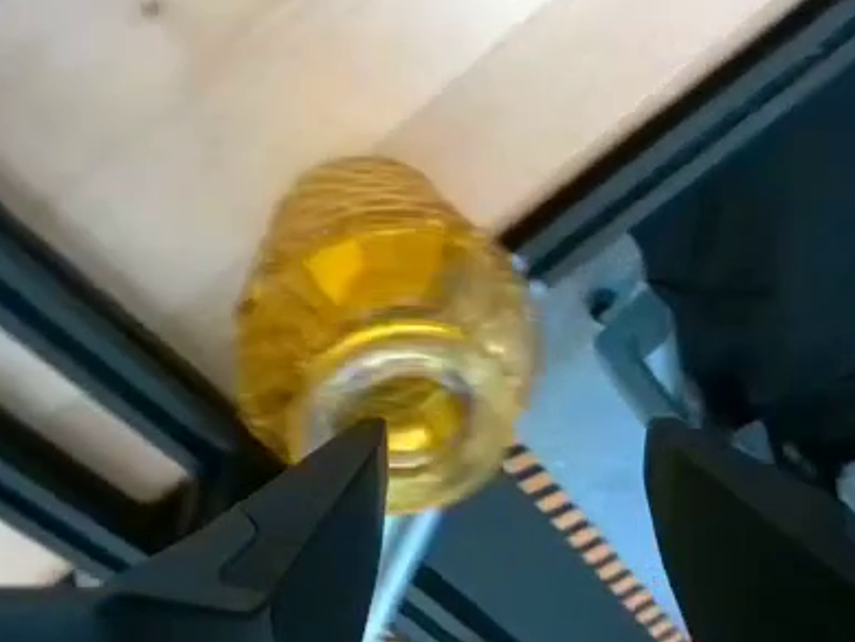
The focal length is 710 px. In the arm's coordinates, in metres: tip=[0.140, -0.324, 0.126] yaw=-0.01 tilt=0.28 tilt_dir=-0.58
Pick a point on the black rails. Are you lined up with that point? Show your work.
Black rails: at (5, 295)
Spot straight below the gripper: (465, 348)
Error right in the image ≈ -0.114 m
Error up in the image ≈ -0.022 m (as if seen from straight overhead; perspective puts the point's pixel above the landing spot)
Image right, in the arm's axes = (cos(yaw), sin(yaw)) = (cos(-0.01), sin(-0.01)) = (1.000, -0.010)
Image up, in the arm's axes = (-sin(yaw), cos(yaw)) = (0.010, 1.000)
Move = error right × image right + error up × image up = -0.114 × (1.000, -0.010) + (-0.022) × (0.010, 1.000) = (-0.114, -0.021) m
Target = tip + move = (0.140, -0.324) + (-0.114, -0.021) = (0.026, -0.345) m
Distance to move = √((-0.114)² + (-0.021)²) = 0.116 m
Lined up (within 0.02 m)? 0.116 ≥ 0.02, so no
